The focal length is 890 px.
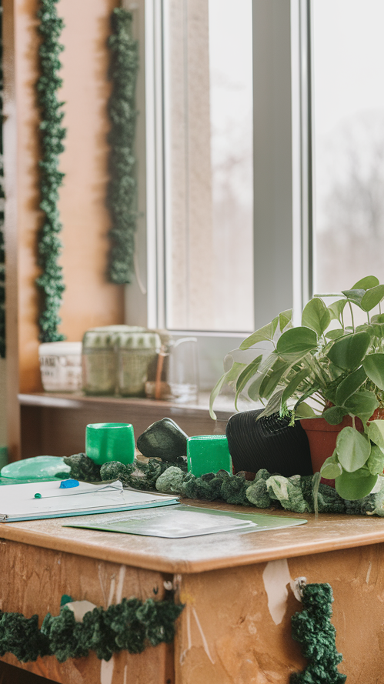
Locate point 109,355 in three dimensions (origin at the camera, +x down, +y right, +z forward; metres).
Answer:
(0.03, -0.16, 1.68)

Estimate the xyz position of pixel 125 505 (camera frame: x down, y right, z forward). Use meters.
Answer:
(0.19, -0.08, 1.03)

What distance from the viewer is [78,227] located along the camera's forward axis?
186 cm

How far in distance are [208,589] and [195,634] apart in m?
0.04

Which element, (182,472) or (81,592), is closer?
(81,592)

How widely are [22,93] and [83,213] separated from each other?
27 centimetres

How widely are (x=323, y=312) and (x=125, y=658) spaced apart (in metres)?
0.46

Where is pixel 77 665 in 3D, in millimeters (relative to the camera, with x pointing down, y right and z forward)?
(317, -112, 853)

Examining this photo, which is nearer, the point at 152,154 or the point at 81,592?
the point at 81,592

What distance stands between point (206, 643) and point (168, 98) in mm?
1355

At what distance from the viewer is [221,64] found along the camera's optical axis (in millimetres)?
1742

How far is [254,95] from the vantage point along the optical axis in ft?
5.30

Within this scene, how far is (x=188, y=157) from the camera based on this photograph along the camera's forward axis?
183 cm

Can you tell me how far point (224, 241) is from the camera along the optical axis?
68.7 inches

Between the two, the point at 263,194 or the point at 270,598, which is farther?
the point at 263,194

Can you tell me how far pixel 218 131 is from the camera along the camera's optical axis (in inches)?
69.0

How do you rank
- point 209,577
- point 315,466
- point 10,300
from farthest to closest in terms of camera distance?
point 10,300 → point 315,466 → point 209,577

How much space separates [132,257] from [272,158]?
1.49 ft

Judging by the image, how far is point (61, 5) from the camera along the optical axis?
71.8 inches

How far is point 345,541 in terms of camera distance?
0.87 metres

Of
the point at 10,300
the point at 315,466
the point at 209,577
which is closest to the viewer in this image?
the point at 209,577

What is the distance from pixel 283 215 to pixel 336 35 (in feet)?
1.00

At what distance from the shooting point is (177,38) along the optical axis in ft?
6.10
